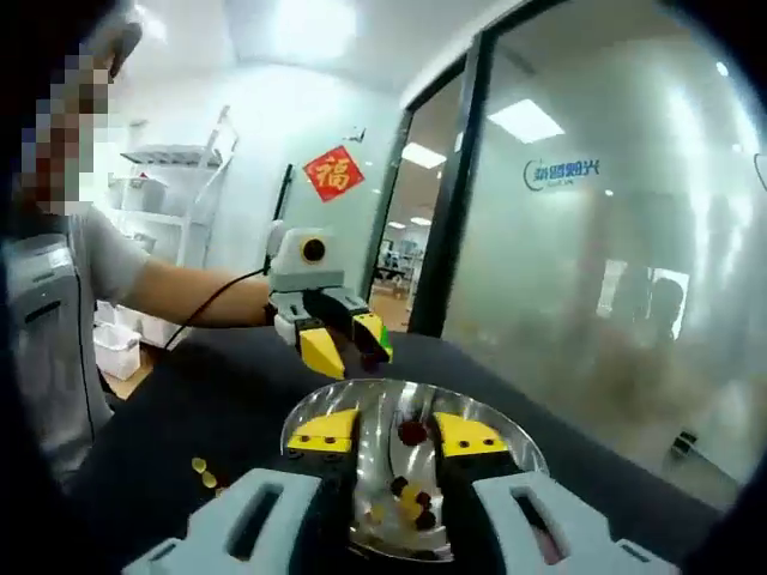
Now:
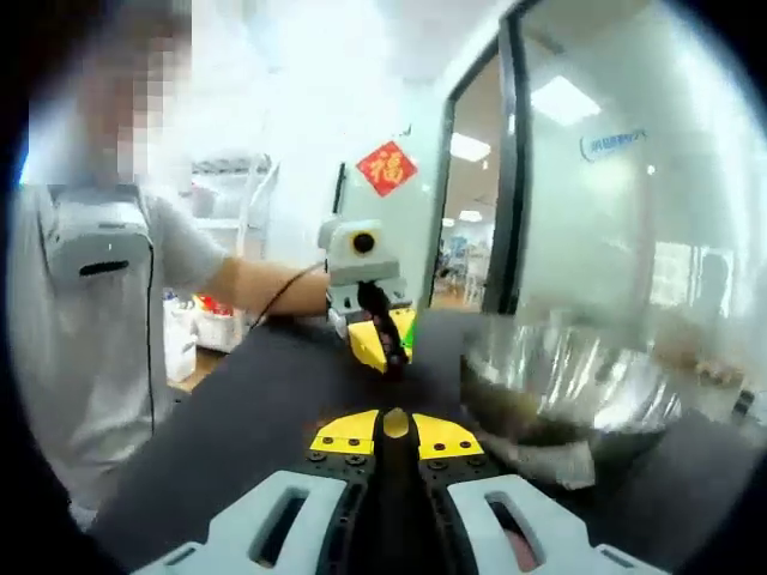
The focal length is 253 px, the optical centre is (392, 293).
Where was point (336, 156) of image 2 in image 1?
[285, 157]
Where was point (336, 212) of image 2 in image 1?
[278, 215]
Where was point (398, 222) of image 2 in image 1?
[339, 229]
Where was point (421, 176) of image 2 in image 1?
[366, 184]
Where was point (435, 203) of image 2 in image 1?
[378, 211]
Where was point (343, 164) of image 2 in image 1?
[290, 166]
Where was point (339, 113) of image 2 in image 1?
[296, 112]
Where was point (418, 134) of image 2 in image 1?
[370, 142]
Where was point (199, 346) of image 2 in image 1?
[143, 343]
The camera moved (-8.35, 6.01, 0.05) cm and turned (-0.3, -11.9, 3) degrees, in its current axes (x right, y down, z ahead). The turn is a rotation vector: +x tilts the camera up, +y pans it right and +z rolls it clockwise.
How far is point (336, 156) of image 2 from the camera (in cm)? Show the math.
Match in image 1: (285, 157)
Lens distortion: too large to triangulate
Estimated depth ≈ 175.1 cm
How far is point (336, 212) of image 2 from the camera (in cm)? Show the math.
Match in image 1: (278, 215)
Lens distortion: too large to triangulate
Estimated depth ≈ 178.9 cm
